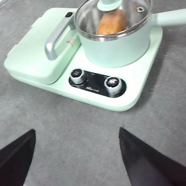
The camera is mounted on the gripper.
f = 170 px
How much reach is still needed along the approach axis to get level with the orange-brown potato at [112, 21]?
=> ~0.274 meters
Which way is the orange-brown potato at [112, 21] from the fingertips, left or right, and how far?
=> right: 0.071 meters
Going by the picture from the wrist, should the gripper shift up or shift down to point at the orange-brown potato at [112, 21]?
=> up
